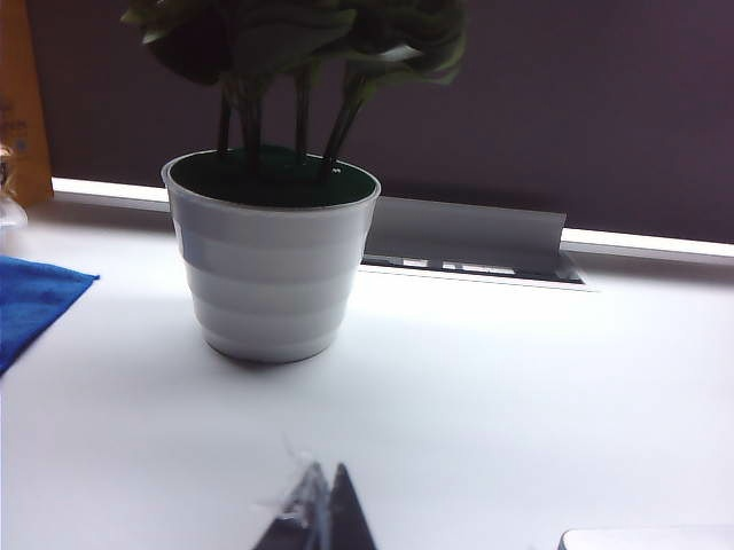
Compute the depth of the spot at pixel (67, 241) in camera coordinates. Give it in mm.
Its depth is about 562 millimetres.
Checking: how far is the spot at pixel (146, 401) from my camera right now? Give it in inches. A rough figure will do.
Somewhere near 14 inches.
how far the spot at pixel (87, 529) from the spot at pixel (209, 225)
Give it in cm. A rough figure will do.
They're about 18 centimetres apart.
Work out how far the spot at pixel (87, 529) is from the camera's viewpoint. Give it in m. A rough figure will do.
Roughly 0.26 metres.
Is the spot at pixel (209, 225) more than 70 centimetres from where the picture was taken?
Nope.
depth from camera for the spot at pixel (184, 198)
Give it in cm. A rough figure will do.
About 34 centimetres.
